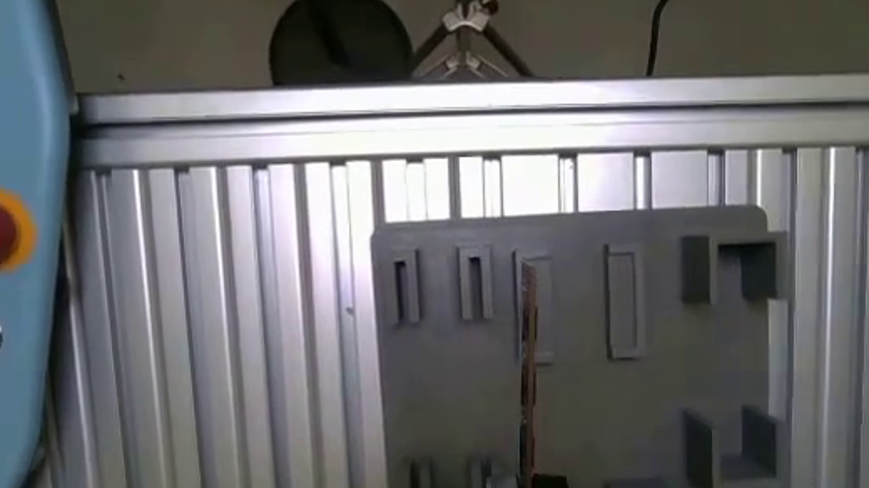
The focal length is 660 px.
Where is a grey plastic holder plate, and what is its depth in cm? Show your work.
Pixel: (652, 296)
Endpoints: (383, 381), (767, 381)
Apparent size = 767 - 383 = 384 px
Real size ≈ 20.5 cm
Distance = focal length * real size / apparent size = 660 * 20.5 / 384 = 35.2 cm
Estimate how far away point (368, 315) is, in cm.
34.8
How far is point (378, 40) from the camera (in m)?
1.07
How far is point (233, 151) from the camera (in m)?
0.34
